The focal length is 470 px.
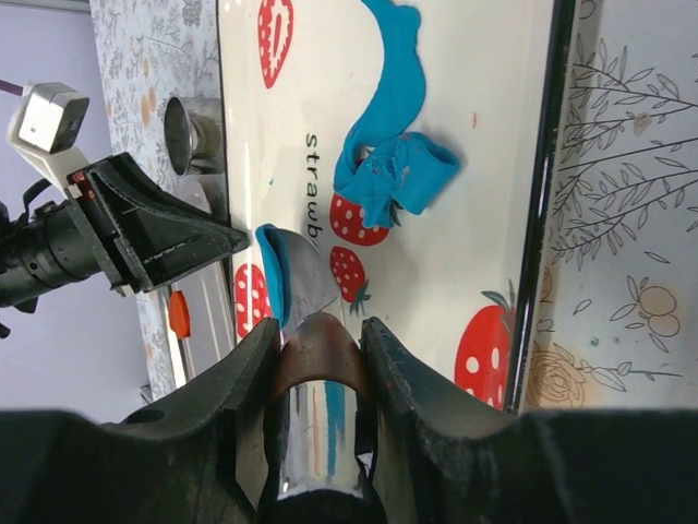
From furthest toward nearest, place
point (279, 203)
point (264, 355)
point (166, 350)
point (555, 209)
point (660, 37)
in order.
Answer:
point (166, 350), point (279, 203), point (555, 209), point (660, 37), point (264, 355)

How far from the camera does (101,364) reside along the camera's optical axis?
876 mm

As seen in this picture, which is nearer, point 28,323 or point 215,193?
point 215,193

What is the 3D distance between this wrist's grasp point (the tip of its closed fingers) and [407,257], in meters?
0.098

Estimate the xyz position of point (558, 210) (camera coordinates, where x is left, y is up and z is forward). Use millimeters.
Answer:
(-75, 19, 174)

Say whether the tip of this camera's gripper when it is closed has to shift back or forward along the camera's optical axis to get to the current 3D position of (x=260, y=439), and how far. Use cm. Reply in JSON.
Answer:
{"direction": "back", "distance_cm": 6.0}

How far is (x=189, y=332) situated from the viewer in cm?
57.2

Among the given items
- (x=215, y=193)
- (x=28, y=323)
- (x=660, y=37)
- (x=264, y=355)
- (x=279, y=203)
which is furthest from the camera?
(x=28, y=323)

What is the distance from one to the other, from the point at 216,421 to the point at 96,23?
0.868m

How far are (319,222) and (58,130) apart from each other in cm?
18.7

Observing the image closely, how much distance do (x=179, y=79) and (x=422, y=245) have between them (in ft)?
1.185

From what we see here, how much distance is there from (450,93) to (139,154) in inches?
22.04

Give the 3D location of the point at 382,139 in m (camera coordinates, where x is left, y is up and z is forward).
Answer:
(-0.016, 0.060, 0.233)

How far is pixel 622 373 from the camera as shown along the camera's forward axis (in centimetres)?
16.5

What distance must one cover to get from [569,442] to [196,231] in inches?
13.84

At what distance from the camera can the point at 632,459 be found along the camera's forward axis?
1.26 inches

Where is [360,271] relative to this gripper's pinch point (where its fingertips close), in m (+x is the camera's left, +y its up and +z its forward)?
(-0.015, 0.015, 0.121)

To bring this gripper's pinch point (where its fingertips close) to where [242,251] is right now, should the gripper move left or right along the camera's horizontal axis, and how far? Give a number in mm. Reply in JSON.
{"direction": "left", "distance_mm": 78}

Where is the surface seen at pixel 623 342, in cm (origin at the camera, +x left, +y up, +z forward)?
(-9.3, -2.7, 16.3)

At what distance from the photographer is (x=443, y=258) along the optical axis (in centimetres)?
21.9

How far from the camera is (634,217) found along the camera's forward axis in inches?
6.11

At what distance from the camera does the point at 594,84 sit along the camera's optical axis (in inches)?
6.21

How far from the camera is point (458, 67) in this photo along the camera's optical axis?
7.67 inches

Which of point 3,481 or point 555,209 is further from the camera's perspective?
point 555,209

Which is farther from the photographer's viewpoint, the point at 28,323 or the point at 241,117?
the point at 28,323

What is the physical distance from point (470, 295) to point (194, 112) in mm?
278

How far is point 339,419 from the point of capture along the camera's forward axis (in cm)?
8.7
